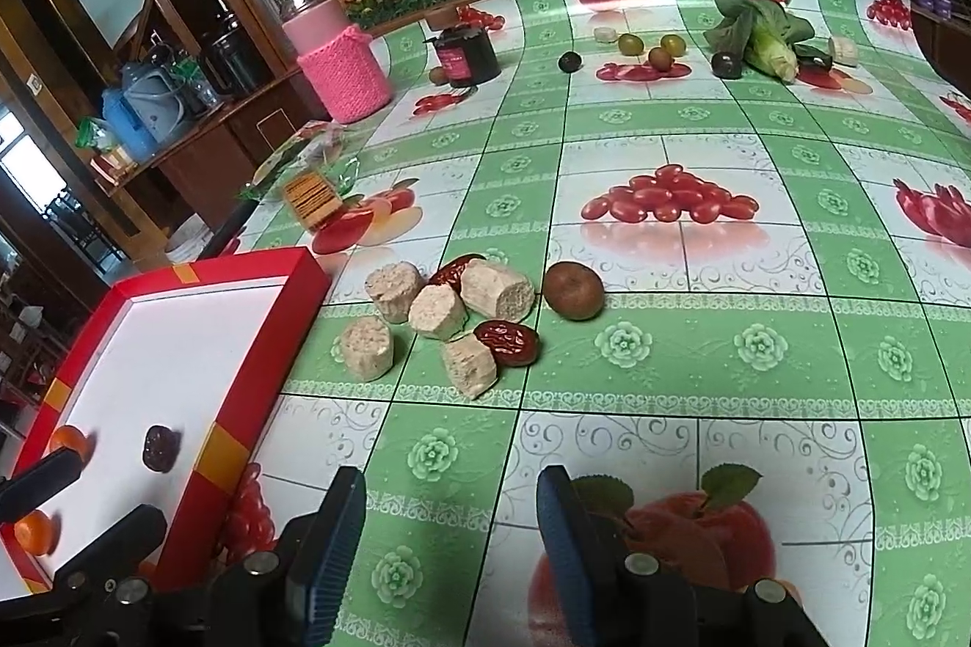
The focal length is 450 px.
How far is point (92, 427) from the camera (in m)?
0.27
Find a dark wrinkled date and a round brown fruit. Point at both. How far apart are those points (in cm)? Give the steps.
Dark wrinkled date: at (512, 342), depth ≈ 17.3 cm
Round brown fruit: at (573, 290), depth ≈ 17.2 cm
Offset across the image ≈ 3.2 cm
Depth offset = 17.3 − 17.2 = 0.1 cm
Straight-line distance = √(offset across the image² + depth offset²) = √(3.2² + 0.1²) = 3.2 cm
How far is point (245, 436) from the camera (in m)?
0.20
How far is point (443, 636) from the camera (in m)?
0.13
